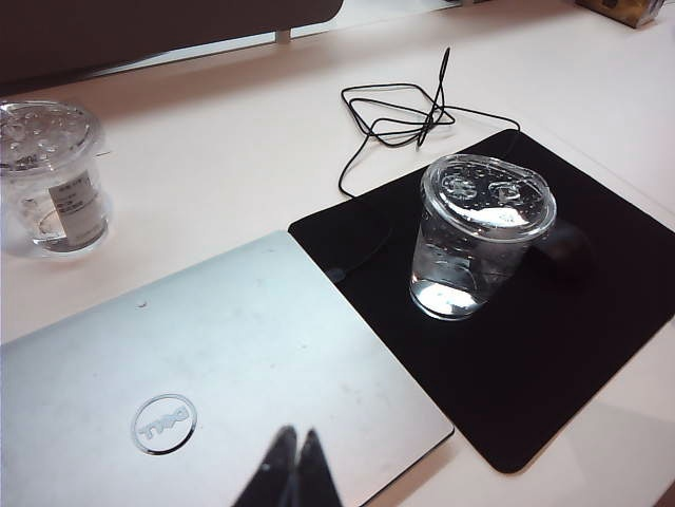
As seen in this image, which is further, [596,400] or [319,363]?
[596,400]

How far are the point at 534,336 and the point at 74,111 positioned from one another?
1.386ft

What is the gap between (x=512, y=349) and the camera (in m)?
0.405

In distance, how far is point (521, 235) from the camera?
325 mm

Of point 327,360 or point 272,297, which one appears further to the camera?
point 272,297

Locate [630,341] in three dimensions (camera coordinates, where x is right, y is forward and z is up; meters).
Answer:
(0.250, 0.425, -0.077)

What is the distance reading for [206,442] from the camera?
312 millimetres

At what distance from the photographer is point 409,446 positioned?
32.7cm

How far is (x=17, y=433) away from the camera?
11.84 inches

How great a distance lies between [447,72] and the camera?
2.399 feet

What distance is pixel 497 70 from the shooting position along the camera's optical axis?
0.756 m

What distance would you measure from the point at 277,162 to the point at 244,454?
1.081 feet

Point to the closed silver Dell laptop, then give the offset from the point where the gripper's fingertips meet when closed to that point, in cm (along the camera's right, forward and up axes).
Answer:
(211, 381), offset (-8.6, 24.4, -5.2)

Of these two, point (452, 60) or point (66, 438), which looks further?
point (452, 60)

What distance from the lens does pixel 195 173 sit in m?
0.512

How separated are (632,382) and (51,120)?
1.678ft

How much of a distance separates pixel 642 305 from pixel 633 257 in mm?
66

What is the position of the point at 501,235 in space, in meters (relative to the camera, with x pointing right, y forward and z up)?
(0.105, 0.324, 0.013)
